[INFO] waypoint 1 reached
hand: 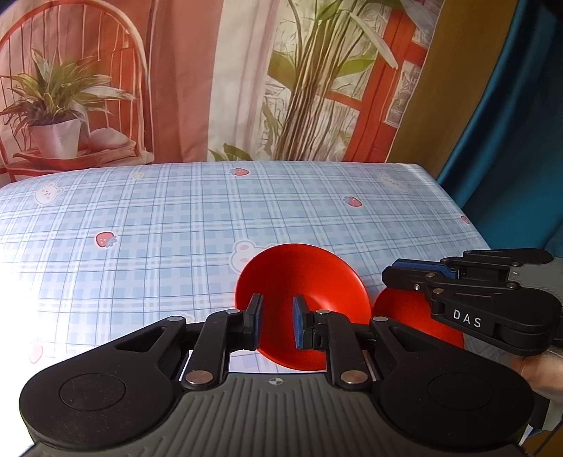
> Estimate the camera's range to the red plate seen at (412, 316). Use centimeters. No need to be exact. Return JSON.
{"estimate_cm": 26}
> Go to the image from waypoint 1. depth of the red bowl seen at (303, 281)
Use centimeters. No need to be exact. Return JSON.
{"estimate_cm": 27}
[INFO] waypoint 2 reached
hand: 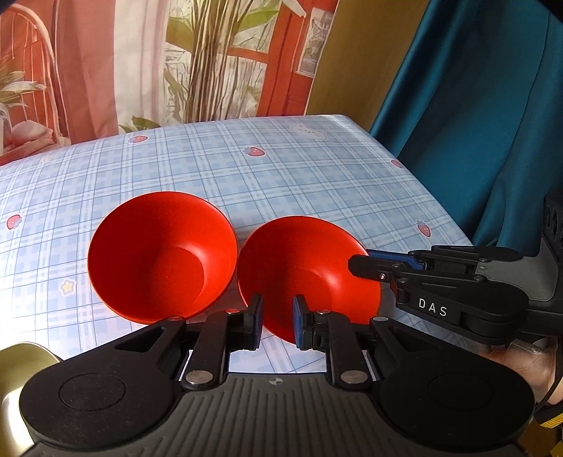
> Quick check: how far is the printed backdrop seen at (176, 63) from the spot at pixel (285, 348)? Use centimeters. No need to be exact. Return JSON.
{"estimate_cm": 48}
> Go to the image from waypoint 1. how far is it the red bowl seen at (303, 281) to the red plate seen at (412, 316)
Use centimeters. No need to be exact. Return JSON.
{"estimate_cm": 13}
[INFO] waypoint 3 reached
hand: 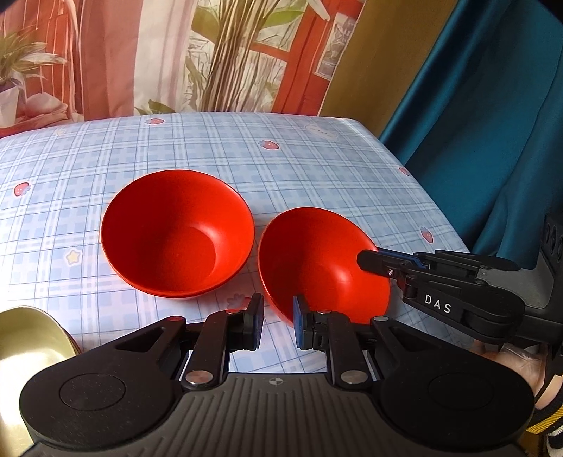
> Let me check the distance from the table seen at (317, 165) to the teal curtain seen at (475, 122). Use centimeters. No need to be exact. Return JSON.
{"estimate_cm": 33}
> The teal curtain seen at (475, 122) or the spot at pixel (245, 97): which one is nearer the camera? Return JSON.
{"estimate": "teal curtain seen at (475, 122)"}
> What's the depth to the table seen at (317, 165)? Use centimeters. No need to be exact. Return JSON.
{"estimate_cm": 39}
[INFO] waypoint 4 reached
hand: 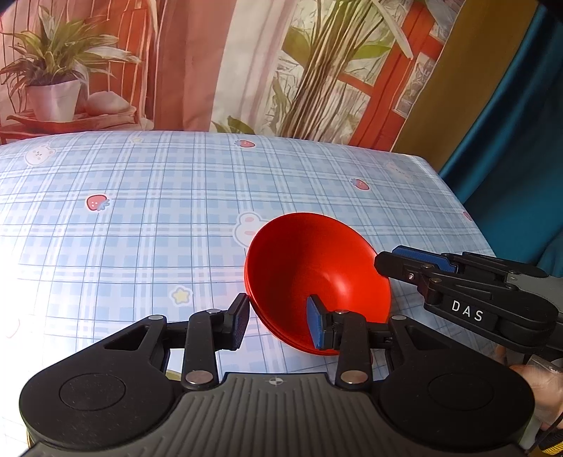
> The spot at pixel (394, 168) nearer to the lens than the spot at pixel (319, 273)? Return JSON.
{"estimate": false}
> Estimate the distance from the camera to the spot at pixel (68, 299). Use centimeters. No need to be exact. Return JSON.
{"estimate_cm": 17}
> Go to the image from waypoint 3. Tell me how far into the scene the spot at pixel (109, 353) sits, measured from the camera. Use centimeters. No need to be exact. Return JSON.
{"estimate_cm": 6}
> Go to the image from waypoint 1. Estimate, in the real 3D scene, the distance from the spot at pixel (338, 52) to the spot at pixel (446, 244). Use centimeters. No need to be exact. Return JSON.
{"estimate_cm": 39}
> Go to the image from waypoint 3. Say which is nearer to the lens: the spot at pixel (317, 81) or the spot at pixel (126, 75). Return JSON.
{"estimate": "spot at pixel (126, 75)"}
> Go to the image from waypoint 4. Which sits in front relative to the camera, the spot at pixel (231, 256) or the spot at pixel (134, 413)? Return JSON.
{"estimate": "spot at pixel (134, 413)"}
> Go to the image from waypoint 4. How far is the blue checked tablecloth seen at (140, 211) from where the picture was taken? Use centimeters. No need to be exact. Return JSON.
{"estimate_cm": 25}
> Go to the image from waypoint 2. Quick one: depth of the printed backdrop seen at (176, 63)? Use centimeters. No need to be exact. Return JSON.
{"estimate_cm": 38}
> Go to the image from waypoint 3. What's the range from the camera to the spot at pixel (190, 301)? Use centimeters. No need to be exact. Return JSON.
{"estimate_cm": 21}
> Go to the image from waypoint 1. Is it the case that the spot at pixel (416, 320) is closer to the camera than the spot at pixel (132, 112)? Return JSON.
{"estimate": true}
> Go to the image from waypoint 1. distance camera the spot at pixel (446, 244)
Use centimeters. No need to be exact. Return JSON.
{"estimate_cm": 39}
